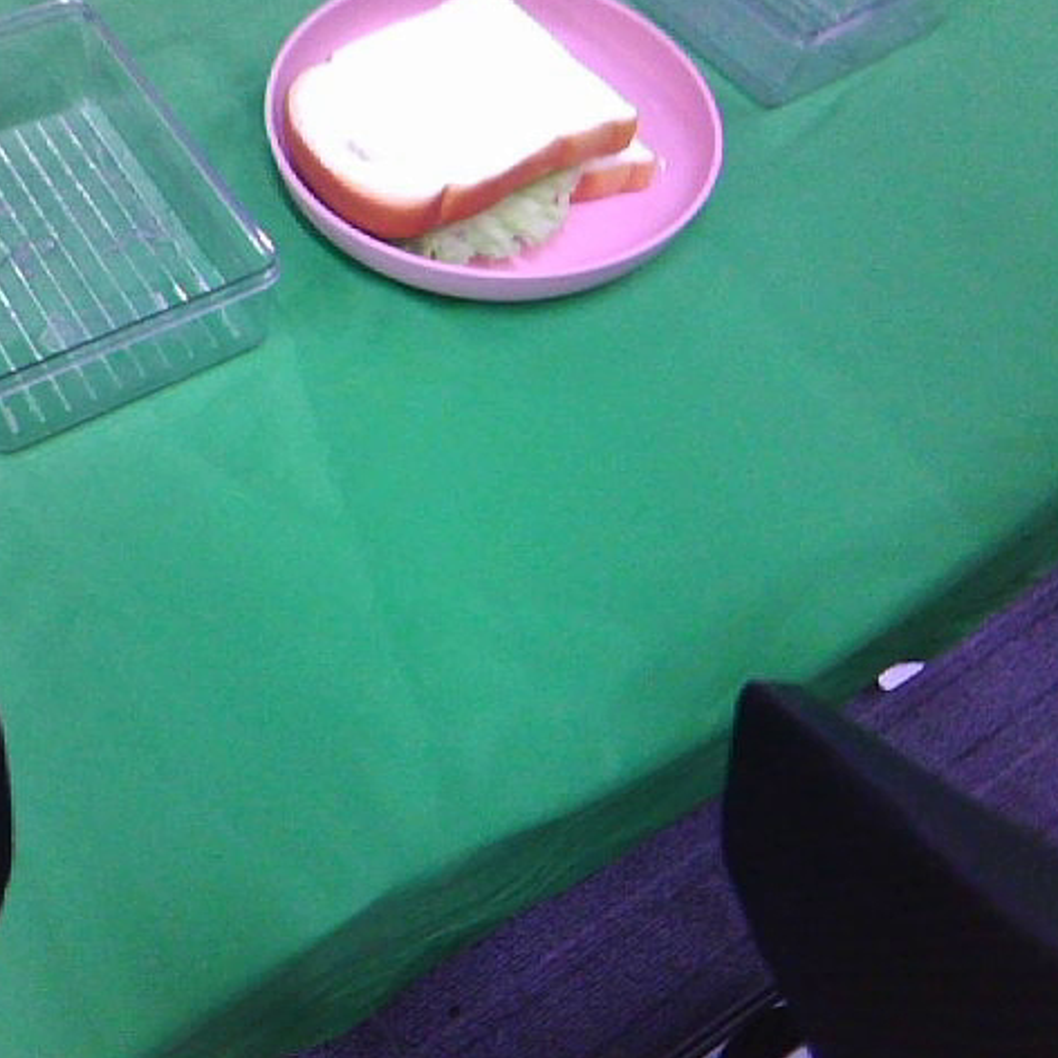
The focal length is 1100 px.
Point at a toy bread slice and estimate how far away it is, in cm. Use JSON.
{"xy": [626, 171], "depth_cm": 51.2}
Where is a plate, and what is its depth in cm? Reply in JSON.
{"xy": [610, 234], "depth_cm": 50.8}
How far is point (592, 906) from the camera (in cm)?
102.0
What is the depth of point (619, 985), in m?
0.987
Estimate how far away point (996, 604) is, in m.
0.500
